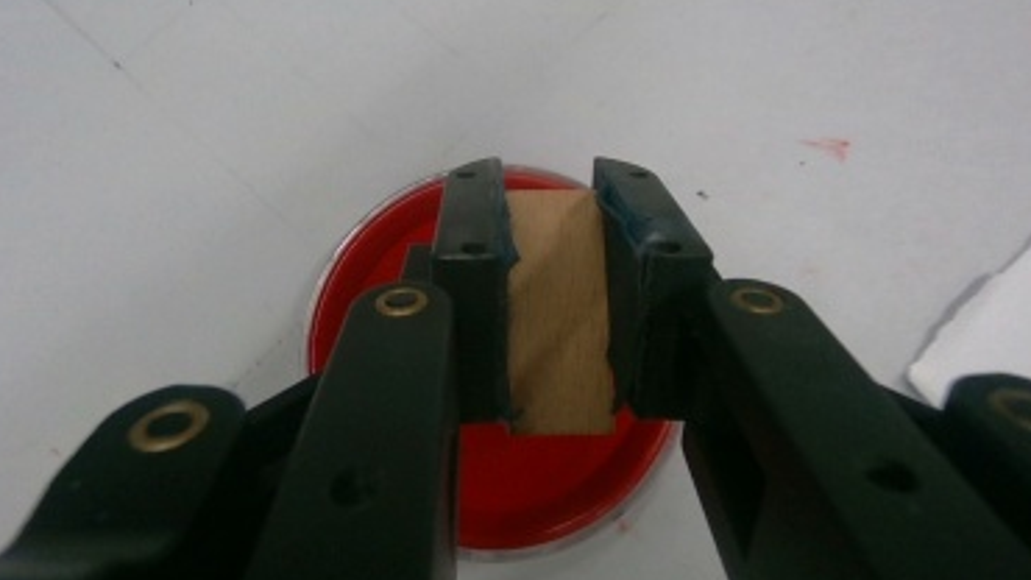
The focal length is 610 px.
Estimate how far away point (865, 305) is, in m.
0.14
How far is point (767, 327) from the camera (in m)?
0.07
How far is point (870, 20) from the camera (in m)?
0.16
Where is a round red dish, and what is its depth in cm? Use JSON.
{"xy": [547, 483], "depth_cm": 11.8}
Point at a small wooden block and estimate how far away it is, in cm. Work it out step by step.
Position in the image: (558, 319)
Edges: (549, 192), (563, 434)
Size in the image = sqrt((563 - 549)**2 + (434 - 192)**2) = 242 px
Real size ~ 3.9 cm
Depth = focal length * real size / size in the image = 610 * 3.9 / 242 = 9.8 cm
